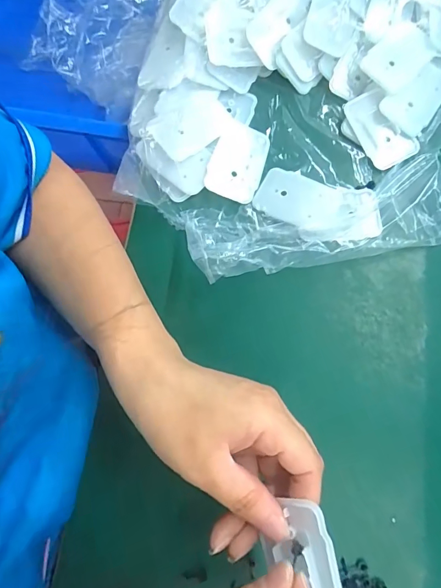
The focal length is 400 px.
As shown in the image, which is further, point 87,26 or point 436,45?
point 87,26

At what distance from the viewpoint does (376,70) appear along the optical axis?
1.060ft

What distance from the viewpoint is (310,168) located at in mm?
336

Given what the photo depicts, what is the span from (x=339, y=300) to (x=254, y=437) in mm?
148

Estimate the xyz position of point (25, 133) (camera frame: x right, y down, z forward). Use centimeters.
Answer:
(-12.8, -10.6, 26.1)

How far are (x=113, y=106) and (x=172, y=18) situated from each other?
283 mm

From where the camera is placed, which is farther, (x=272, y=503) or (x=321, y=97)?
(x=321, y=97)

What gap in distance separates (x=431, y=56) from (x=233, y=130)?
0.186 metres

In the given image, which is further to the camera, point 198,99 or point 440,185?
point 198,99

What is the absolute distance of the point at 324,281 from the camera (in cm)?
31.1

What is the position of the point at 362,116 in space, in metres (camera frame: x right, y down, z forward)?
(0.125, -0.157, 0.331)

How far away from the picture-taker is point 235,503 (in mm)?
209

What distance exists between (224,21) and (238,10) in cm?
1.6

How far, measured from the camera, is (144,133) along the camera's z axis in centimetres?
32.0

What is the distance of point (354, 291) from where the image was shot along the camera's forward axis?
12.37 inches

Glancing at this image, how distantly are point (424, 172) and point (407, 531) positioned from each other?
26.2cm

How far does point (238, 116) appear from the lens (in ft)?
1.138

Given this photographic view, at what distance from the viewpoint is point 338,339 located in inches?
12.46

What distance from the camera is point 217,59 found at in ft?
1.100

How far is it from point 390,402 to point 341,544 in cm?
10.3

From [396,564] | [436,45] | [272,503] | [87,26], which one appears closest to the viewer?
[272,503]

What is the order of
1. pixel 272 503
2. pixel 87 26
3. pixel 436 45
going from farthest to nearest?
pixel 87 26, pixel 436 45, pixel 272 503

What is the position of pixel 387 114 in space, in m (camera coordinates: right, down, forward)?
(0.147, -0.157, 0.327)
